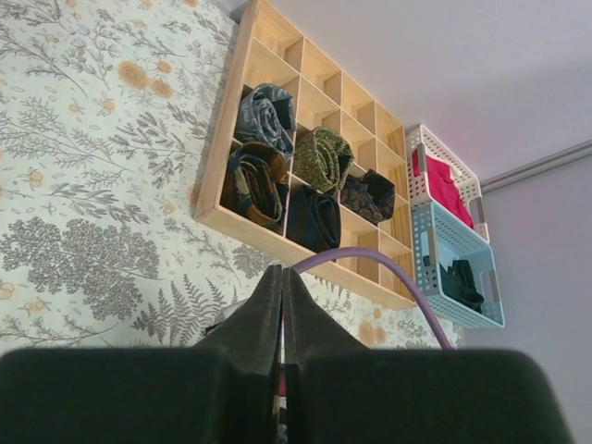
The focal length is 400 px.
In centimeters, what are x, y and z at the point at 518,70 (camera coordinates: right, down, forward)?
(44.4, -30.2, 79.7)

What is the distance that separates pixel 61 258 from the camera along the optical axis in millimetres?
388

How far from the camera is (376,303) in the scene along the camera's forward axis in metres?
0.729

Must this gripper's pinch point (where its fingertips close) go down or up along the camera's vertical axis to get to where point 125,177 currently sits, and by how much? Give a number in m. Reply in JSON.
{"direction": "up", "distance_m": 0.073}

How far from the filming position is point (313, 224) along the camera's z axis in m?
0.572

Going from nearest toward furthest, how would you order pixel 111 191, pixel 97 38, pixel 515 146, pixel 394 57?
pixel 111 191 → pixel 97 38 → pixel 394 57 → pixel 515 146

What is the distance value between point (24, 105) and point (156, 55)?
205 millimetres

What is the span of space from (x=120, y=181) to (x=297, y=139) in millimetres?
309

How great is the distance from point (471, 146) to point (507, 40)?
0.305m

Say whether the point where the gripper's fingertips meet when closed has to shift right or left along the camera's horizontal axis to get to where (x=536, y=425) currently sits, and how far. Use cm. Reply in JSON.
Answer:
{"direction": "right", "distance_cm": 2.3}

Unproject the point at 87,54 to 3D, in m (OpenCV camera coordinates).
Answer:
(-0.254, -0.205, 0.479)

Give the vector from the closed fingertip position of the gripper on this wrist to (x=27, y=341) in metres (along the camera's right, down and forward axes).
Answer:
(-0.235, 0.086, 0.197)

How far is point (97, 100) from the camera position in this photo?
0.470 metres

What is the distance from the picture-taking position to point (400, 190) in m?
0.866

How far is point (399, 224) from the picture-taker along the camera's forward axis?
83.0 cm

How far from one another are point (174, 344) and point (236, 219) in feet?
0.538

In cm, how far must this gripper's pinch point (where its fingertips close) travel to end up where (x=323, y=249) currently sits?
43.2

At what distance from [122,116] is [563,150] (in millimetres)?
1005

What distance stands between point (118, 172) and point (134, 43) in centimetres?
19.9

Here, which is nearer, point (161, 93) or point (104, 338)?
point (104, 338)

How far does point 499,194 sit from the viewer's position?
3.569 feet

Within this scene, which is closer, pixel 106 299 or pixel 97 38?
pixel 106 299

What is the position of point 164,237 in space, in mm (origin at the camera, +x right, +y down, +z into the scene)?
(-158, 18, 474)

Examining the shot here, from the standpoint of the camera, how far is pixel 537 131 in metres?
0.936

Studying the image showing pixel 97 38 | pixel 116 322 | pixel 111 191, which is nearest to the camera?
pixel 116 322

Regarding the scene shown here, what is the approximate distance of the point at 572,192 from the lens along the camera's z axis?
3.126ft
